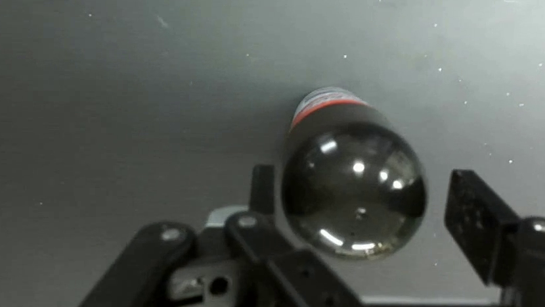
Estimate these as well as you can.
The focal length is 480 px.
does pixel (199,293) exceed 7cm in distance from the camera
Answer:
Yes
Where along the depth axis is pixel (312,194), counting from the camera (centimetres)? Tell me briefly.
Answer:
Pixel (312,194) lies at roughly 16.9cm from the camera.
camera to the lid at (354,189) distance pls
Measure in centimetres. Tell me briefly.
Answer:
The camera sees the lid at (354,189) at a depth of 16.3cm.
